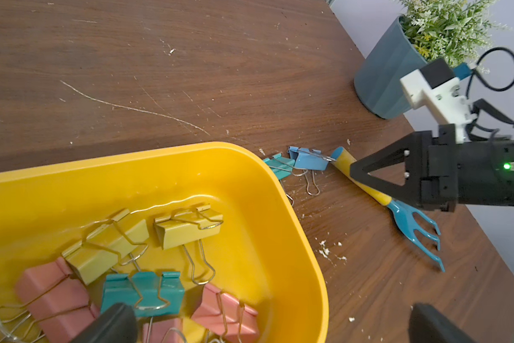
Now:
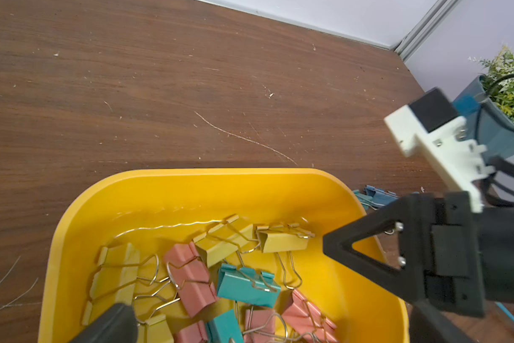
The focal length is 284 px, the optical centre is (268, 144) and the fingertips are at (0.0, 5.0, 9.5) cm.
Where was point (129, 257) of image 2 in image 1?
out of view
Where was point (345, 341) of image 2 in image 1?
[266, 327]
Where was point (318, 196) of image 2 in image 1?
[229, 171]
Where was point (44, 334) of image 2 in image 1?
out of view
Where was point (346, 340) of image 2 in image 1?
[267, 325]
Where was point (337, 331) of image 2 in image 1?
[257, 317]
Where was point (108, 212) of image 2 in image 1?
out of view
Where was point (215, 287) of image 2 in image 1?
[96, 309]
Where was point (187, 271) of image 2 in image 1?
[47, 302]
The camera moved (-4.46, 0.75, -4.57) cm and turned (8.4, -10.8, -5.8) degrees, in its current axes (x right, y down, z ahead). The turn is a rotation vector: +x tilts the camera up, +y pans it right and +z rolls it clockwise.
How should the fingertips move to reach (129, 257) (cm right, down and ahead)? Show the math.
In image 1: out of view, so can't triangulate
Estimated depth ≈ 21.9 cm
Right of the camera ≈ -10.7 cm
Down from the camera ≈ 8.1 cm
From the fingertips = (right, down, depth) - fingertips = (-10.7, 8.1, 21.9) - (0.0, 5.0, 9.5) = (-10.7, 3.1, 12.4) cm
Between the fingers? no
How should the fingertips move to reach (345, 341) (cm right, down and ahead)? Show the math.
In image 1: (266, 327)
Lens distortion: small
With the camera's turn undone = (266, 327) rotated by (-8.4, 10.8, 5.8) degrees = (300, 397)
Parallax in y = 397 - 341 = 56 px
Pixels from centre = 397 - 144 = 253 px
Depth = (focal length · move down - pixels from centre · move ahead) / parallax = (284 · 0.75 - 253 · (-4.57)) / 56 = (213 - (-1156.21)) / 56 = 1369.21 / 56 = 24.5 cm
Right of the camera ≈ 6.6 cm
Down from the camera ≈ 15.8 cm
From the fingertips = (right, down, depth) - fingertips = (6.6, 15.8, 24.5) - (0.0, 5.0, 9.5) = (6.6, 10.8, 15.0) cm
Between the fingers? no
